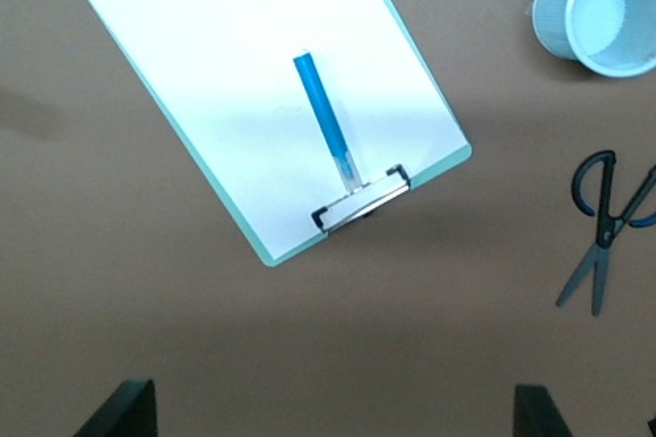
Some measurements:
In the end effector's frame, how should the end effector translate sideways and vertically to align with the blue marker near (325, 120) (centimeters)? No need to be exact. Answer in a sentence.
The in-plane displacement from the gripper axis to the blue marker near (325, 120) amounts to 3 centimeters left and 7 centimeters up.

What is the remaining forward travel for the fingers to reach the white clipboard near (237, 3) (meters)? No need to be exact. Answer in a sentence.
Along the gripper's pointing direction, the white clipboard near (237, 3) lies ahead of the fingertips by 0.38 meters.

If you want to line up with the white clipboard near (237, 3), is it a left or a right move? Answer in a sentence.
Relative to the end effector, the white clipboard near (237, 3) falls on the left.

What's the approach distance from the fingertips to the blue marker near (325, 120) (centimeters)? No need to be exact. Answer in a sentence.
The forward distance from the fingertips along the approach axis to the blue marker near (325, 120) is 38 centimeters.

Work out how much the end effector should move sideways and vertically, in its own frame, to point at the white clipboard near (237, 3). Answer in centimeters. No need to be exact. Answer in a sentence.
To line the gripper up with the white clipboard near (237, 3) in its own frame, it should move 11 centimeters left and 17 centimeters up.

